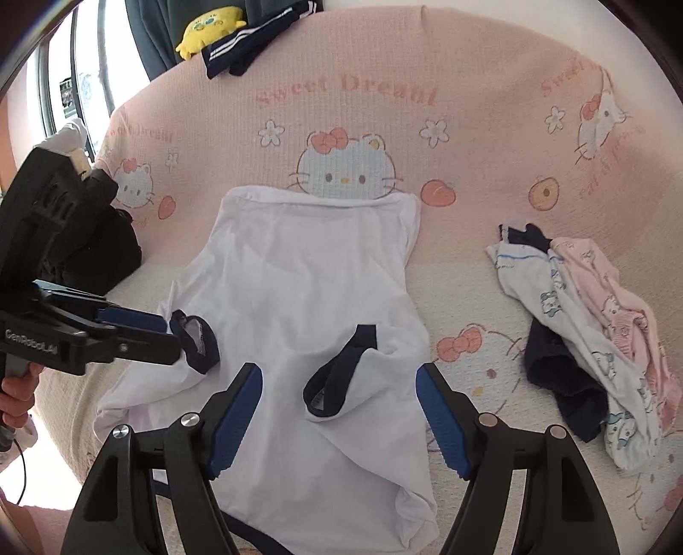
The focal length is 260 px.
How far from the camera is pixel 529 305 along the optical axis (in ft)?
0.839

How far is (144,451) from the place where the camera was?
5.3cm

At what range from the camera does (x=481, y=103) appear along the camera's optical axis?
0.351 meters

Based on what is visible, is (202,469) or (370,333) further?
(370,333)

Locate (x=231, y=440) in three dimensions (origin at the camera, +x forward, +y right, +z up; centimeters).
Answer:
(7.2, -3.6, -4.9)

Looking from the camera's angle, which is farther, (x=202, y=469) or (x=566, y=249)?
(x=566, y=249)

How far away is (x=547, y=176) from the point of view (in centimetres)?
36.6

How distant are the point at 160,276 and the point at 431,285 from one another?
1.403 feet

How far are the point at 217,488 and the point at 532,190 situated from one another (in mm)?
656

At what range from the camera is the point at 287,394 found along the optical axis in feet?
0.694

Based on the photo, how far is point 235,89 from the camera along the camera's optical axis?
404 mm

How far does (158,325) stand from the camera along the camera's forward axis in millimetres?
165

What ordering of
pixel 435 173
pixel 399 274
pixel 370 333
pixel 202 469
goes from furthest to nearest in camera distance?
pixel 435 173, pixel 399 274, pixel 370 333, pixel 202 469

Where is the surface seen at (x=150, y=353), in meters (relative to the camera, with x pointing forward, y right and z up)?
(0.116, -0.106, -0.033)

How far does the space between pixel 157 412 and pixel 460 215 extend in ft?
1.708

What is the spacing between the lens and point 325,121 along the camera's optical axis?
1.396ft

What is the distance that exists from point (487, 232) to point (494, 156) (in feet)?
0.583
